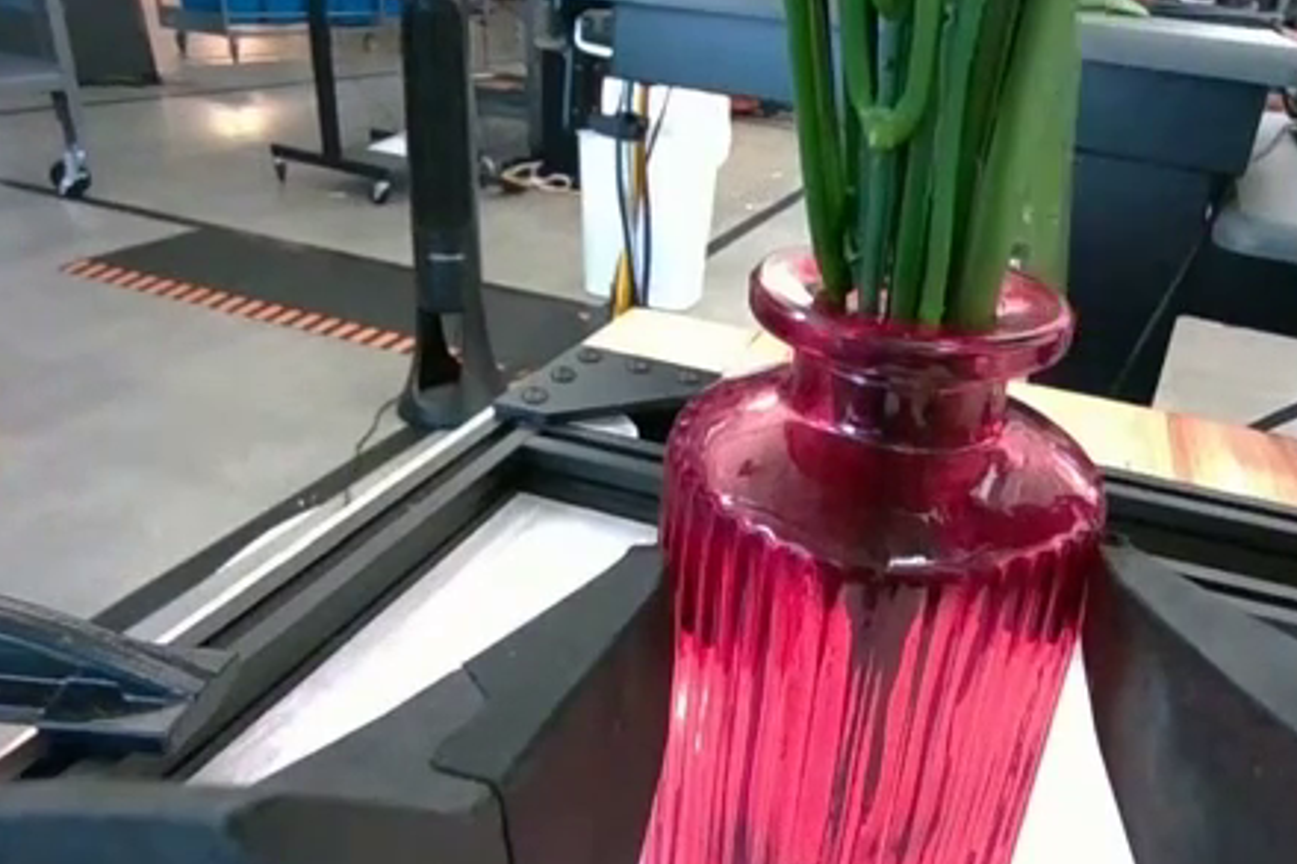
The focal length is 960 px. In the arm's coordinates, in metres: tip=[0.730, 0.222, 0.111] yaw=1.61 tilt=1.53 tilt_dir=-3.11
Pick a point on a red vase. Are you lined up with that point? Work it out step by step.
Red vase: at (871, 653)
Going straight down, the gripper lands at: (872, 588)
Offset right in the image ≈ -0.002 m
Offset up in the image ≈ -0.015 m
Image right, in the arm's axes = (cos(yaw), sin(yaw)) = (cos(1.61), sin(1.61)) = (-0.039, 0.999)
Image up, in the arm's axes = (-sin(yaw), cos(yaw)) = (-0.999, -0.039)
Move = offset right × image right + offset up × image up = -0.002 × (-0.039, 0.999) + (-0.015) × (-0.999, -0.039) = (0.015, -0.001) m
Target = tip + move = (0.730, 0.222) + (0.015, -0.001) = (0.745, 0.221) m
Length of the move = √(0.015² + (-0.001)²) = 0.015 m
Lined up (within 0.02 m)? 0.015 < 0.02, so yes
